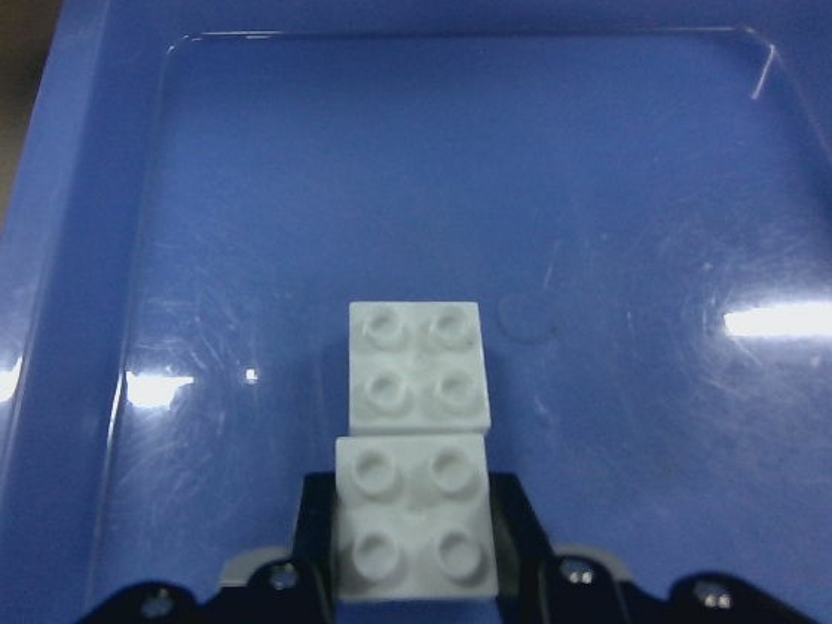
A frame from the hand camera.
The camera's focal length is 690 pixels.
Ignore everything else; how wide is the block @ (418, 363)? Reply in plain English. Close to 31 mm.
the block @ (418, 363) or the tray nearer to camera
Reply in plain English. Going with the block.
